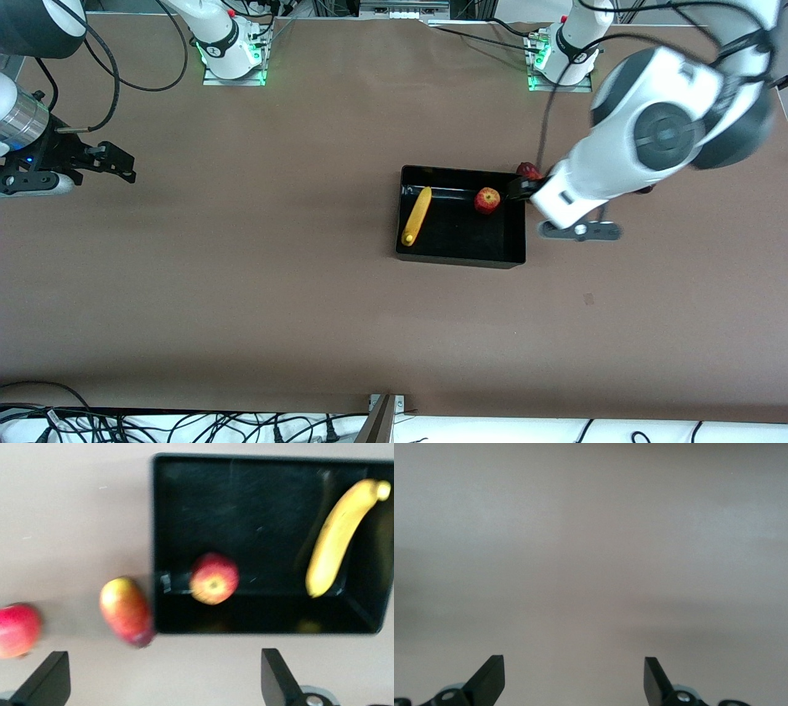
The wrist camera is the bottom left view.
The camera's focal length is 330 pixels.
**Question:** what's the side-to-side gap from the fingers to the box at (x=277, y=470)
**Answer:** Roughly 140 mm right.

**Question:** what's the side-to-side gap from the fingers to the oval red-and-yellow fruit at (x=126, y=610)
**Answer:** Roughly 82 mm left.

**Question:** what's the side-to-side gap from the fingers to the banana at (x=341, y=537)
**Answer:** Roughly 236 mm right.

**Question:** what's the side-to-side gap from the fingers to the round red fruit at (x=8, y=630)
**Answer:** Roughly 255 mm left.

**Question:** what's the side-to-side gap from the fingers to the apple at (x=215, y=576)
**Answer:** Roughly 48 mm right.

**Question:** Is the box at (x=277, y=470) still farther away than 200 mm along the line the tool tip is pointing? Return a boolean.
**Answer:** True

